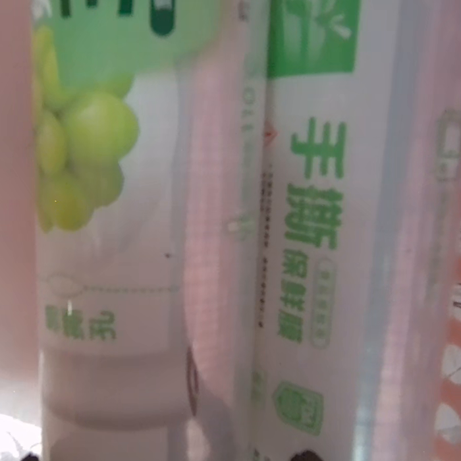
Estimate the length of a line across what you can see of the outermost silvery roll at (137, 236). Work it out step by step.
Actual span: about 4.2 cm
Endpoints: (37, 236), (255, 236)
Apparent span = 255 - 37 = 218 px
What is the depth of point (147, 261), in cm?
7.7
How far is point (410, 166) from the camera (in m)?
0.085
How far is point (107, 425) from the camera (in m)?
0.082
